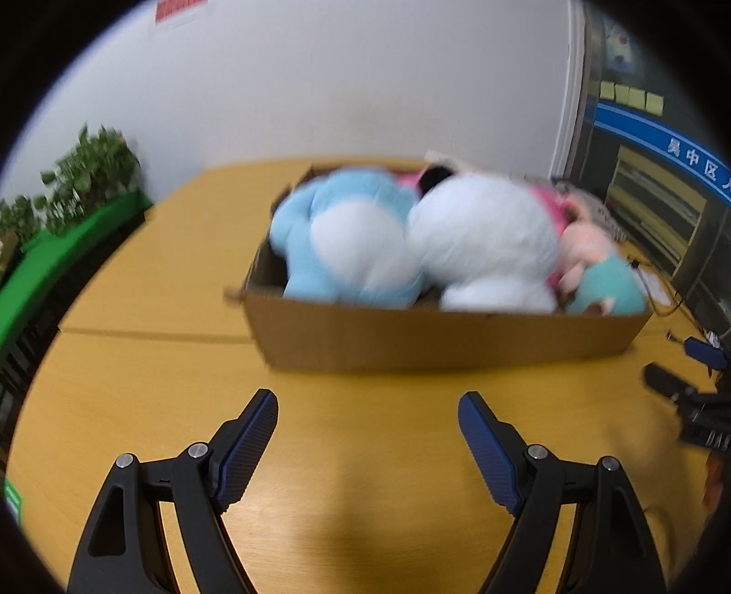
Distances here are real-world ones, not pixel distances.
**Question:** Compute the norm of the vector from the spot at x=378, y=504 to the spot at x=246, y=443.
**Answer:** 12 cm

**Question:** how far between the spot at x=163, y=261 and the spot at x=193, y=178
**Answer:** 55 cm

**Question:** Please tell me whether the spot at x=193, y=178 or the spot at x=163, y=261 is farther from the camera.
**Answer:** the spot at x=193, y=178

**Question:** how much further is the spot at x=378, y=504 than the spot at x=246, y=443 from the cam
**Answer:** 8 cm

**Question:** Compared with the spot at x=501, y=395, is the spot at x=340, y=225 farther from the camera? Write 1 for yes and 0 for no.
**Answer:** 0

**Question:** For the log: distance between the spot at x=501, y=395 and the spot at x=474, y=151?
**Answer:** 84 cm

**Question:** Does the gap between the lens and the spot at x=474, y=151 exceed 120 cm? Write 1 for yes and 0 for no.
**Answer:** 0

